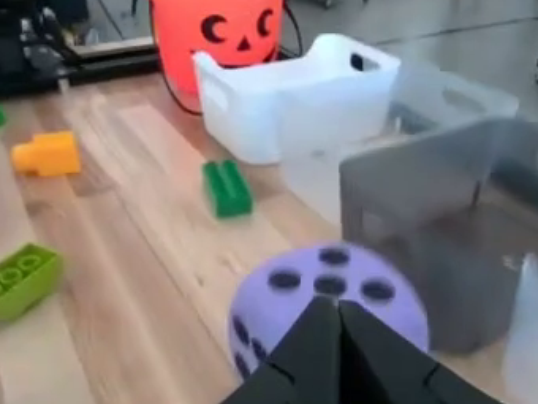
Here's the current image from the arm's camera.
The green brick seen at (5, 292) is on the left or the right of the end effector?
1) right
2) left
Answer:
2) left
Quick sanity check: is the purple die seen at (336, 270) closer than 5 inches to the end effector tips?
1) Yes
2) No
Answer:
2) No
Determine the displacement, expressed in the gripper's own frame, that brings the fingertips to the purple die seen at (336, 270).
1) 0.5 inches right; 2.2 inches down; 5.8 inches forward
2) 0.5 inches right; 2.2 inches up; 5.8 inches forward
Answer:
1) 0.5 inches right; 2.2 inches down; 5.8 inches forward
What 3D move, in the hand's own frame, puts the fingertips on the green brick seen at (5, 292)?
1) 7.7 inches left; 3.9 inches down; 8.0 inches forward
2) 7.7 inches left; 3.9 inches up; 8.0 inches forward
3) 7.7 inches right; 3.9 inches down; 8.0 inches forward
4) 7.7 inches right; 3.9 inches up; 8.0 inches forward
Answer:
1) 7.7 inches left; 3.9 inches down; 8.0 inches forward
